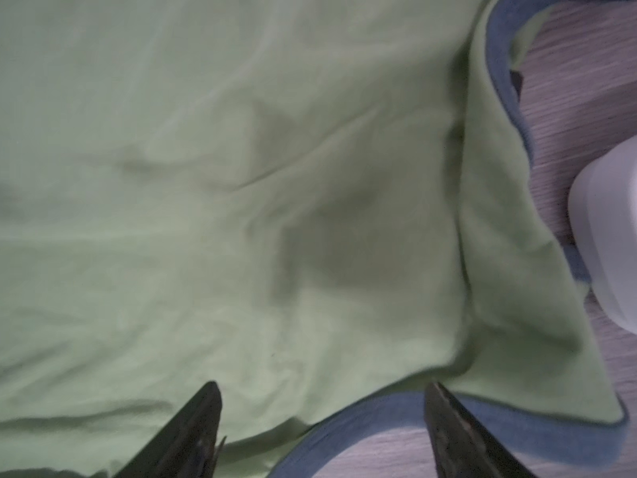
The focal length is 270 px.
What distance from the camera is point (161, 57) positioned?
155 mm

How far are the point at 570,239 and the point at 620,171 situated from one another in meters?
0.043

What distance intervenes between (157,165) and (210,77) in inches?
2.25

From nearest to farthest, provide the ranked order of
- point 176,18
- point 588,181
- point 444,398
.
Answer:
1. point 444,398
2. point 588,181
3. point 176,18

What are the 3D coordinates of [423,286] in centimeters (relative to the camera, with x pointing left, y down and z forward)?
(-5.9, 2.5, 14.9)

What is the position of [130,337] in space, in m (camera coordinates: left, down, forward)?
(0.124, 0.061, 0.181)

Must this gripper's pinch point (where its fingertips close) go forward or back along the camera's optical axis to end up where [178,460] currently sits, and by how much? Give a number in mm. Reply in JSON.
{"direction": "back", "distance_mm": 27}

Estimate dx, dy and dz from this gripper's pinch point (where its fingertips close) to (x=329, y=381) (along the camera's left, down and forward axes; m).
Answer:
(-0.005, 0.031, 0.071)

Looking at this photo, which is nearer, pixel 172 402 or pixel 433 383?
pixel 433 383

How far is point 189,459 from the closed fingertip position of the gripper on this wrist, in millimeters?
42

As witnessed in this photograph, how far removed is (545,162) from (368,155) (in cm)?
9.0

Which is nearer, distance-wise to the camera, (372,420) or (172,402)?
(372,420)

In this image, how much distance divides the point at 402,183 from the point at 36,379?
0.284 meters

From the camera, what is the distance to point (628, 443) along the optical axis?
0.144 meters

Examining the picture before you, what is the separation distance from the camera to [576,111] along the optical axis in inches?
5.07

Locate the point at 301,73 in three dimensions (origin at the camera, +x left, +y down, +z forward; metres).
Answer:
(0.009, -0.083, 0.144)

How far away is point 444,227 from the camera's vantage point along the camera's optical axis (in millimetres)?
143

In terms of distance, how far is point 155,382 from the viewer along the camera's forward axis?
18.2 cm

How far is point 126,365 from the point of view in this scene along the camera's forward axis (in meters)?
0.184

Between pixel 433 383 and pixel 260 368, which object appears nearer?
pixel 433 383

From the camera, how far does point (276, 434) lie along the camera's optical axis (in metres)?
0.175

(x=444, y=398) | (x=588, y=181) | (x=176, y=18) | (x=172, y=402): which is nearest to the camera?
(x=444, y=398)

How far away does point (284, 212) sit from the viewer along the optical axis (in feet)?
0.509

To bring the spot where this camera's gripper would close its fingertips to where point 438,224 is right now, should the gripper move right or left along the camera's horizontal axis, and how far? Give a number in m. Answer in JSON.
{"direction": "right", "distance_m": 0.063}

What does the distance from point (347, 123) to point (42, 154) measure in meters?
0.192

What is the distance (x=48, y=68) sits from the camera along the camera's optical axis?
0.549ft

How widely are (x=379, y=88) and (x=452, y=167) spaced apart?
2.14 inches
